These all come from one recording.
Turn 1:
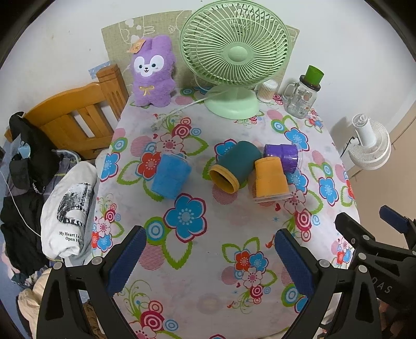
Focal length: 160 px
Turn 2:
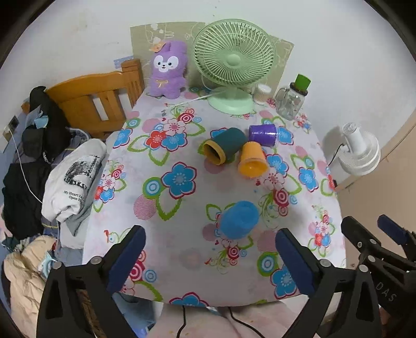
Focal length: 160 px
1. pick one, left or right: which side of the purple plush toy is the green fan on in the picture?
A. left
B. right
B.
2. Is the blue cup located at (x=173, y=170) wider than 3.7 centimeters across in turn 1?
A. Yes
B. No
A.
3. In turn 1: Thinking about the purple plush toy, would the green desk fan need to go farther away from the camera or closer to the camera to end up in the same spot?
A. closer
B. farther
B.
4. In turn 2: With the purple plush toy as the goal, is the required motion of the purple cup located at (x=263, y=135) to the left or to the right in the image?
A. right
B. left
B.
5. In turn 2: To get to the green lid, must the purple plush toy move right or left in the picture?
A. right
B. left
A.
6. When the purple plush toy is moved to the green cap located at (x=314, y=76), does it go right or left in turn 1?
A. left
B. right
B.
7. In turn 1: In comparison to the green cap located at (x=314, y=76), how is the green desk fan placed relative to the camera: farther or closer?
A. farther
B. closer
B.
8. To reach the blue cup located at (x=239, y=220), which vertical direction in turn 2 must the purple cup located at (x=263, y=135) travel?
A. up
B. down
B.
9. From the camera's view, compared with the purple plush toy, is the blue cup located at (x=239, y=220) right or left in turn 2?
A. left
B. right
B.
